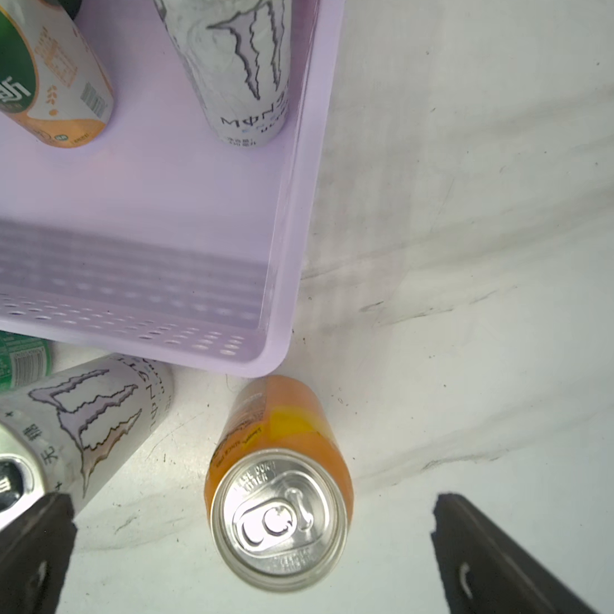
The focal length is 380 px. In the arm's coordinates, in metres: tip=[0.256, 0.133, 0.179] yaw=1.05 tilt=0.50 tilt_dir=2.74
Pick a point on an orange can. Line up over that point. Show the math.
Orange can: pixel (280, 483)
Spot straight below the gripper: (264, 440)
Gap right in the picture ≈ 0.006 m
Gap up in the picture ≈ -0.015 m
Picture right, in the arm's axes = (cos(yaw), sin(yaw)) = (cos(1.05), sin(1.05)) = (0.498, 0.867)
Picture up, in the arm's axes = (-sin(yaw), cos(yaw)) = (-0.867, 0.498)
Move = gap right × picture right + gap up × picture up = 0.006 × (0.498, 0.867) + (-0.015) × (-0.867, 0.498) = (0.016, -0.002) m
Target = tip + move = (0.256, 0.133) + (0.016, -0.002) = (0.272, 0.131) m
Length of the move = √(0.016² + (-0.002)²) = 0.016 m
Already lined up (within 0.02 m)? 0.016 < 0.02, so yes
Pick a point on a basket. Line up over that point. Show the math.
Basket: pixel (131, 243)
Spot straight below the gripper: (264, 440)
Gap right in the picture ≈ -0.100 m
Gap up in the picture ≈ 0.094 m
Picture right, in the arm's axes = (cos(yaw), sin(yaw)) = (cos(1.05), sin(1.05)) = (0.498, 0.867)
Picture up, in the arm's axes = (-sin(yaw), cos(yaw)) = (-0.867, 0.498)
Move = gap right × picture right + gap up × picture up = -0.100 × (0.498, 0.867) + 0.094 × (-0.867, 0.498) = (-0.131, -0.040) m
Target = tip + move = (0.256, 0.133) + (-0.131, -0.040) = (0.125, 0.093) m
Length of the move = √((-0.131)² + (-0.040)²) = 0.137 m
Already lined up (within 0.02 m)? 0.137 ≥ 0.02, so no
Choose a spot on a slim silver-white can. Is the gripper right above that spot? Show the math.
Slim silver-white can: pixel (224, 8)
Spot straight below the gripper: (264, 440)
Gap right in the picture ≈ -0.014 m
Gap up in the picture ≈ 0.147 m
Picture right, in the arm's axes = (cos(yaw), sin(yaw)) = (cos(1.05), sin(1.05)) = (0.498, 0.867)
Picture up, in the arm's axes = (-sin(yaw), cos(yaw)) = (-0.867, 0.498)
Move = gap right × picture right + gap up × picture up = -0.014 × (0.498, 0.867) + 0.147 × (-0.867, 0.498) = (-0.134, 0.061) m
Target = tip + move = (0.256, 0.133) + (-0.134, 0.061) = (0.122, 0.194) m
Length of the move = √((-0.134)² + 0.061²) = 0.147 m
Lined up (within 0.02 m)? 0.147 ≥ 0.02, so no
